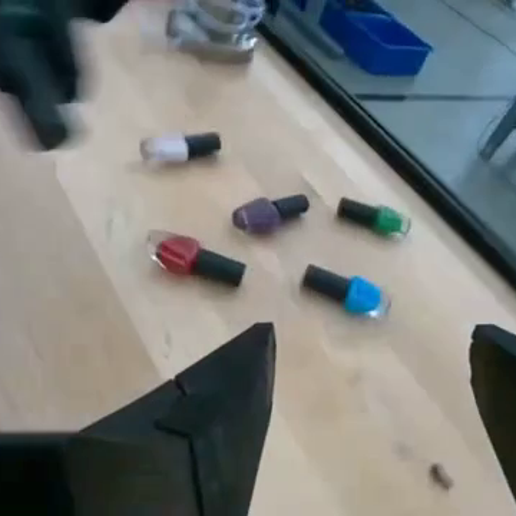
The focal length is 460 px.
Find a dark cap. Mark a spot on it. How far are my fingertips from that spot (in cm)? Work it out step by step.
Where the fingertips would meet: at (370, 337), depth ≈ 10.9 cm
Dark cap: at (324, 281), depth ≈ 31.1 cm
Ahead = object depth - fingertip depth = 31.1 - 10.9 = 20.2 cm
Right of the fingertips ≈ -1.1 cm
Down from the fingertips ≈ -0.3 cm
Total distance = √(ahead² + right² + down²) = √(20.2² + (-1.1)² + (-0.3)²) = 20.2 cm
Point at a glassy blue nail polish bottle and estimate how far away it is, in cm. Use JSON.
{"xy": [353, 291], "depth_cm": 31.1}
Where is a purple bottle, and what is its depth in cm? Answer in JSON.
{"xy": [263, 214], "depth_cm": 33.1}
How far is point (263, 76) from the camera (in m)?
0.510
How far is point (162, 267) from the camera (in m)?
0.284
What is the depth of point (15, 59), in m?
0.129
